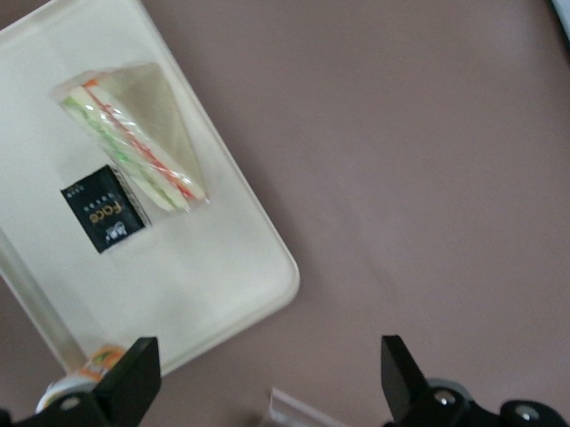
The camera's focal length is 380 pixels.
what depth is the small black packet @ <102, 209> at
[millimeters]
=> 366 millimeters
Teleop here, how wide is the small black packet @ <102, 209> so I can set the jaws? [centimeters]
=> 5.6 centimeters
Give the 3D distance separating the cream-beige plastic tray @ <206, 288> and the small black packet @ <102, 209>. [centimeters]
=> 13.0 centimeters
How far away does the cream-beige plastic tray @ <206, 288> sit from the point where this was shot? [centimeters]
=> 40.2 centimeters
